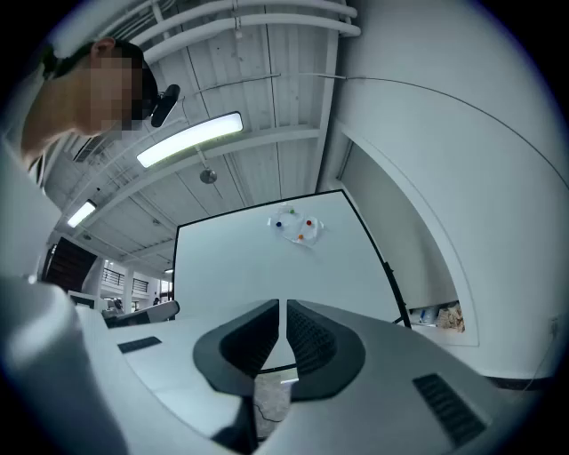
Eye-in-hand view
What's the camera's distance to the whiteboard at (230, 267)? 68.7cm
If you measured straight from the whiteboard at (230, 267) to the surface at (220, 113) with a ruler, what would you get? 162.2cm
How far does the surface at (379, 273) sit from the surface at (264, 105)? 191.5cm
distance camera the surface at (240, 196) 232.4cm
